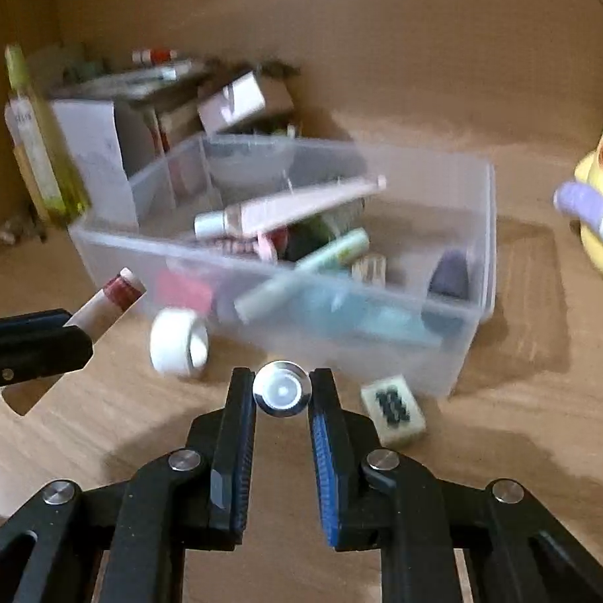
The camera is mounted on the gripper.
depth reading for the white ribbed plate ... no white ribbed plate in view
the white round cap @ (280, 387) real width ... 1.6 cm
